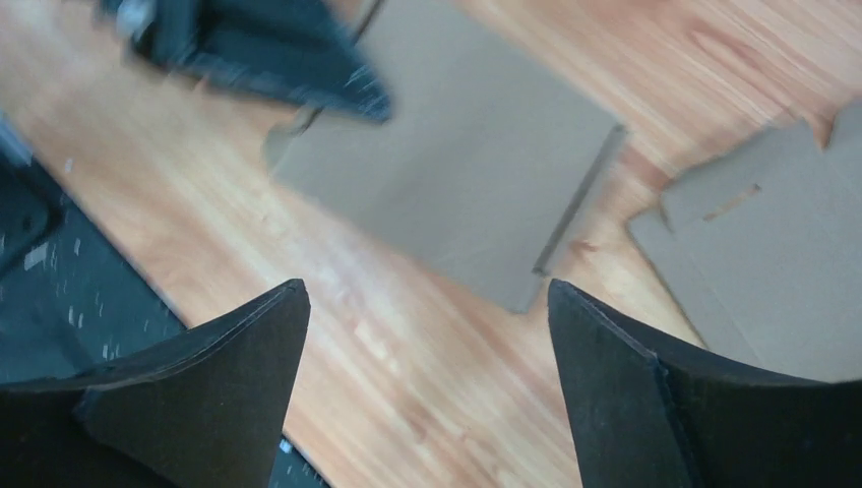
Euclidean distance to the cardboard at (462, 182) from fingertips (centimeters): 7
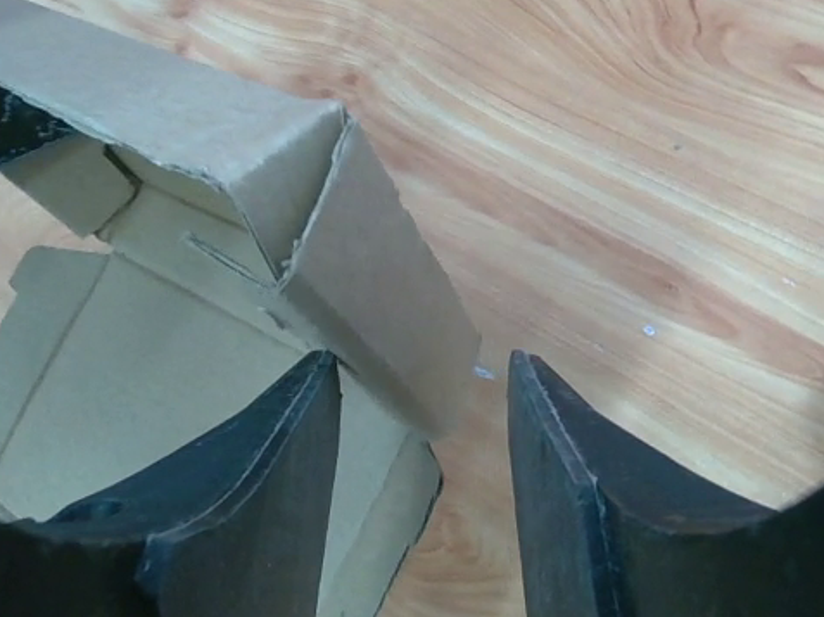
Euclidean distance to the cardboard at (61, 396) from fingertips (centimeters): 13
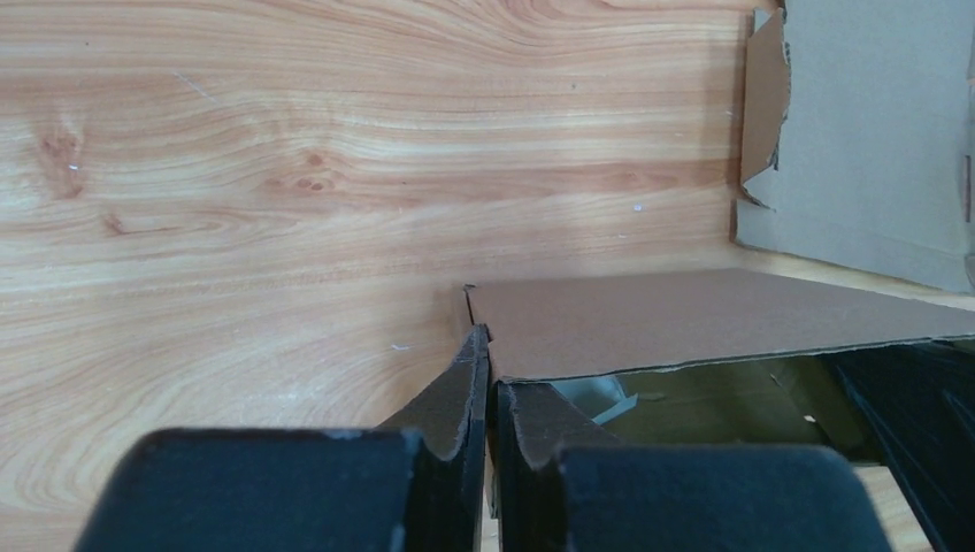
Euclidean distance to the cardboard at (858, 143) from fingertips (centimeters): 25
